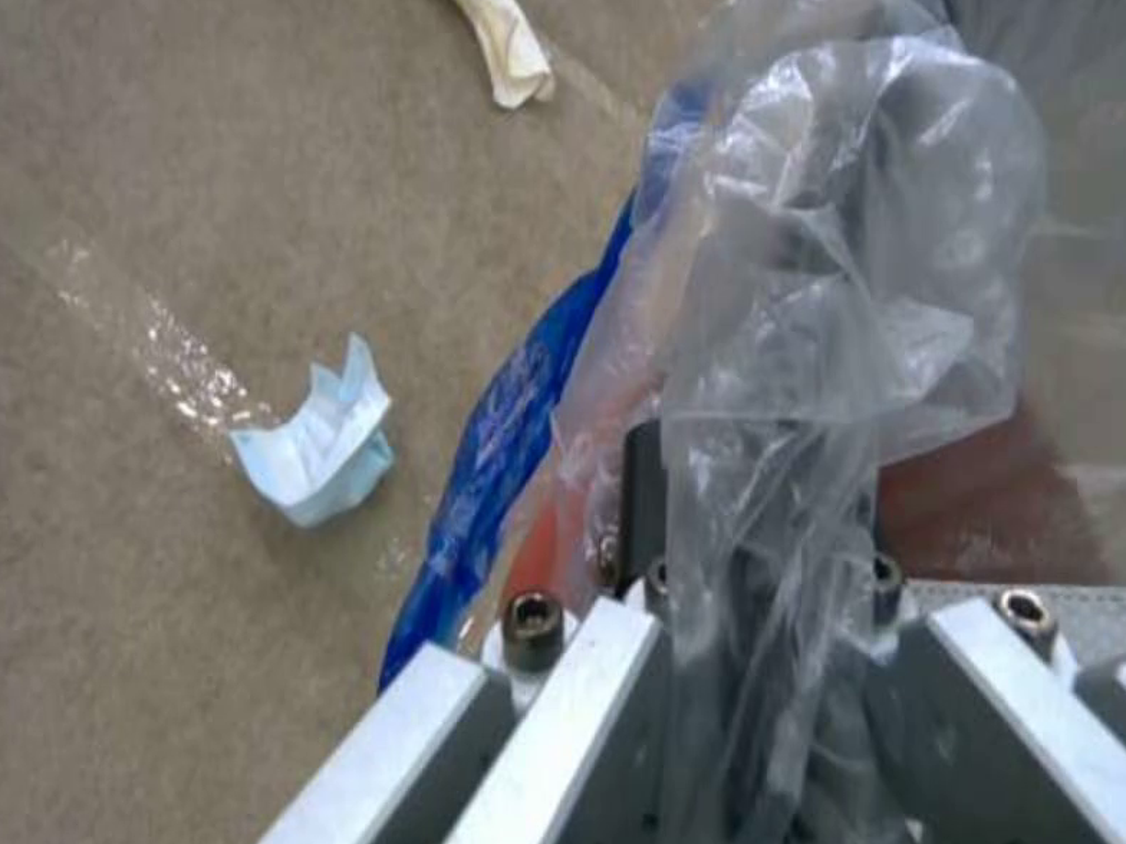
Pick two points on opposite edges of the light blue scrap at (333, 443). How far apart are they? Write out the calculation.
True size ≈ 7.8 cm
Edges: (302, 405), (373, 492)
Apparent size = √((373 - 302)² + (492 - 405)²) = 112 px
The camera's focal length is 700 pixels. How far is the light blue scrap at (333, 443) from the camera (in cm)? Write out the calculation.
Depth = focal length · true size / apparent size = 700 · 7.8 / 112 = 48.8 cm
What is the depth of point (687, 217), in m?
0.112
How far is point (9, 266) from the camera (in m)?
0.489
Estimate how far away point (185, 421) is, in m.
0.479
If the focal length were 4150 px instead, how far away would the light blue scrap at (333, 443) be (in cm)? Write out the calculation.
Depth = focal length · true size / apparent size = 4150 · 7.8 / 112 = 289.0 cm
